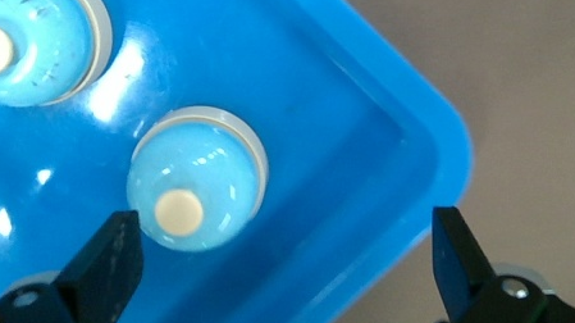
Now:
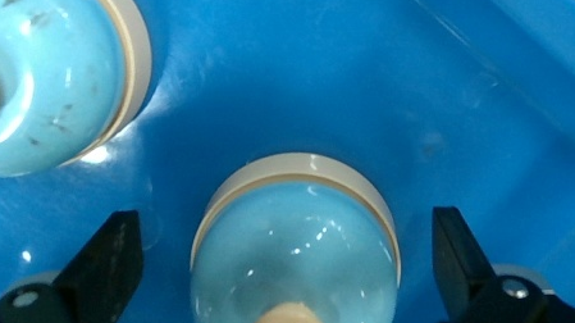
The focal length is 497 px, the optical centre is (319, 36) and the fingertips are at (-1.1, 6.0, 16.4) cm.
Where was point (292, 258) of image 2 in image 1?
[192, 166]
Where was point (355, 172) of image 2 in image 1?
[246, 125]
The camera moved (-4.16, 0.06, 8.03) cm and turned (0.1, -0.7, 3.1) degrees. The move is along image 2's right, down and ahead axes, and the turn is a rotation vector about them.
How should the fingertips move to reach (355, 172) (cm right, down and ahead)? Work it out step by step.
Same point in image 1: (246, 125)
Lens distortion: small
With the camera's turn undone = (246, 125) rotated by (-0.1, 0.7, -3.1) degrees = (257, 129)
Shift in x = 257 - 355 = -98 px
Pixels from centre = 257 - 319 = -62 px
Depth = (focal length · move right - pixels from centre · move ahead) / shift = (497 · (-4.16) - (-62) · 8.03) / (-98) = (-2067.52 - (-497.86)) / (-98) = -1569.66 / (-98) = 16.0 cm
Right of the camera = (x - centre x) · depth / focal length = (355 - 319) · 16.0 / 497 = 1.2 cm
Down from the camera = (y - centre y) · depth / focal length = (172 - 36) · 16.0 / 497 = 4.4 cm
From the fingertips = (right, down, depth) - fingertips = (1.2, 4.4, 16.0) - (-1.1, 6.0, 16.4) = (2.3, -1.6, -0.4) cm
Between the fingers? maybe
